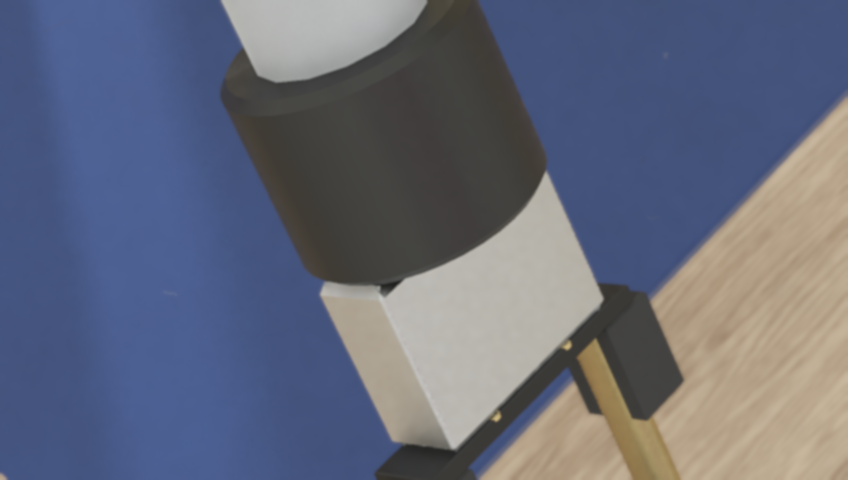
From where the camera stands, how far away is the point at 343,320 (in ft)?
2.637

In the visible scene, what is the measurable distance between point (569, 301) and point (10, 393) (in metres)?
0.306

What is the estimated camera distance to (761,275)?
1.773m

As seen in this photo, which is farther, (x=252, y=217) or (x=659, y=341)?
(x=252, y=217)

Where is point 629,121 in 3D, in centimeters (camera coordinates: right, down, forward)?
(7.7, -4.4, 109.0)

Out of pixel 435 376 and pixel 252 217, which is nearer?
pixel 435 376

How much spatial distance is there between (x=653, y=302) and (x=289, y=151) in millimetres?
1017

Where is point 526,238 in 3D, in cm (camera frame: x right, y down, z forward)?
(2.9, 0.0, 82.3)

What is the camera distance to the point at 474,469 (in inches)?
41.88

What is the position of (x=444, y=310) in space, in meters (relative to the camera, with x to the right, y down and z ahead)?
(0.006, 0.019, 0.802)

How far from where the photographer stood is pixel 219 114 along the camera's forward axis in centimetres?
109.1

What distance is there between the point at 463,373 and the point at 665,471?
9.8 centimetres

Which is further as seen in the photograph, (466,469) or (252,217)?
(252,217)

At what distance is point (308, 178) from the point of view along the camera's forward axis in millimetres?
773

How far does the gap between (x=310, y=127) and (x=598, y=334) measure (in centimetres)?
13.0

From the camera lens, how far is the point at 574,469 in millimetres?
1749

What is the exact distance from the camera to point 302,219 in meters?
0.785

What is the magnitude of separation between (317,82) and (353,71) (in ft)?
0.034

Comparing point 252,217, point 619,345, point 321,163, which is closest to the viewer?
point 321,163

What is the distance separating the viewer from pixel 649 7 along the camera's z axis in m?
1.099

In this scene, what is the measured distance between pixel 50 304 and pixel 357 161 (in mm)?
337

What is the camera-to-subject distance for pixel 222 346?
3.521 feet

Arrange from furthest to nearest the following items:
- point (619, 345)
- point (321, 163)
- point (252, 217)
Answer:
point (252, 217) > point (619, 345) > point (321, 163)
